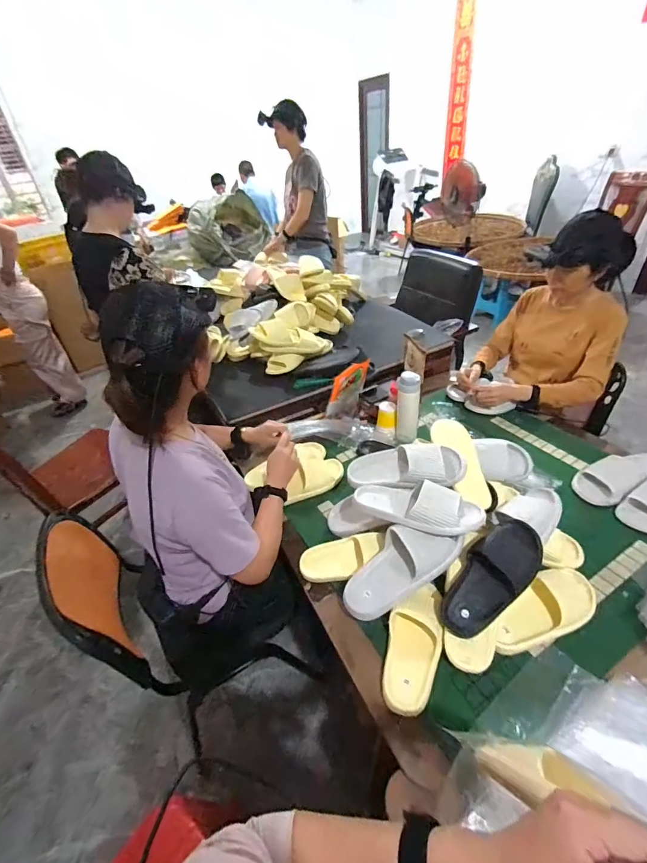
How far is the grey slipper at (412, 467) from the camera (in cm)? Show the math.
Edges: (347, 467), (465, 467)
Actual span parallel to the image plane ≈ 27.3 cm
Span in pixels = 465 − 347 = 118 px
Focal length ≈ 380 px
Distance = focal length × actual span ÷ span in pixels = 380 × 27.3 ÷ 118 = 87.9 cm
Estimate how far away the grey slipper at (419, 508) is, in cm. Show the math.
Edges: (357, 489), (484, 523)
Actual span parallel to the image plane ≈ 27.8 cm
Span in pixels = √((484 − 357)² + (523 − 489)²) = 131 px
Distance = focal length × actual span ÷ span in pixels = 380 × 27.8 ÷ 131 = 80.6 cm
